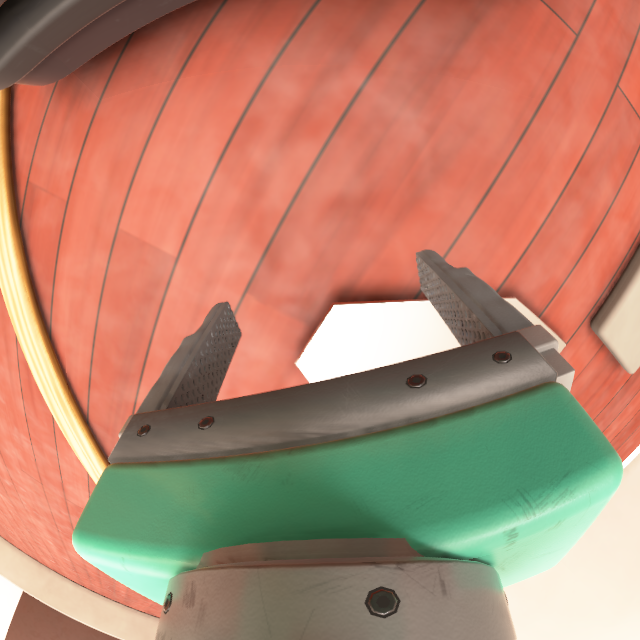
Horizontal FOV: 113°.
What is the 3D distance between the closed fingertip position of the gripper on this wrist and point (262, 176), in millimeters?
97

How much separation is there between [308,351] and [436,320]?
0.337 feet

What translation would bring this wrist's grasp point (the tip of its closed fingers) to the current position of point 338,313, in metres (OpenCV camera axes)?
(0.011, 0.010, 0.051)

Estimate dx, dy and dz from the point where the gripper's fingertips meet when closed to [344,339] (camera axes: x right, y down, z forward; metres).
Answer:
(0.016, 0.029, 0.062)

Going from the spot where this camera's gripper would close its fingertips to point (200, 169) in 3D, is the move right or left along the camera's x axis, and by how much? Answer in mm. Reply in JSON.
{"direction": "left", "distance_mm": 87}

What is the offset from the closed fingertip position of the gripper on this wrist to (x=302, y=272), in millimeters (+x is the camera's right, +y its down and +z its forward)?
(-16, -21, 55)

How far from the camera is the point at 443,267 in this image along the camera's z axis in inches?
5.62

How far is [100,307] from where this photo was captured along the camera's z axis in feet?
0.828

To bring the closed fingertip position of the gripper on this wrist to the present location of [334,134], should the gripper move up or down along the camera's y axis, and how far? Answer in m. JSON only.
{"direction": "up", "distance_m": 0.110}

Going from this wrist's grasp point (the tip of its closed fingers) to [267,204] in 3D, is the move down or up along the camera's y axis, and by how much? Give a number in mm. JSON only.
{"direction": "up", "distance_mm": 67}

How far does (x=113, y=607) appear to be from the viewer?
992 mm

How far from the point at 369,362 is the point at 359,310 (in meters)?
0.048

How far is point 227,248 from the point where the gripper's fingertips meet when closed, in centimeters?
9.3

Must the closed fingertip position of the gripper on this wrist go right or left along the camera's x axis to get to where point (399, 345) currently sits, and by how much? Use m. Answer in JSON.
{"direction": "right", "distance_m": 0.060}

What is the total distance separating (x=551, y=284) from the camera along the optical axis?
0.242 meters

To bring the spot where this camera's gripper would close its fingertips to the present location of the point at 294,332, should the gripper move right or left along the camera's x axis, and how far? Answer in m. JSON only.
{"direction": "left", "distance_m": 0.023}

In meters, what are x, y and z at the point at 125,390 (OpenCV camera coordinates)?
(-0.206, 0.075, 0.296)

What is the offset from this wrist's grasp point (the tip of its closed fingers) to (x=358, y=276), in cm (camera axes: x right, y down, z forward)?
(2.6, -1.8, 5.6)

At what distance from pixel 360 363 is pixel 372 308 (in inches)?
1.94

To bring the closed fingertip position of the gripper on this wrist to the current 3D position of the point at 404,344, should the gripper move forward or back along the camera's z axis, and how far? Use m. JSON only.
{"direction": "forward", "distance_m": 0.066}
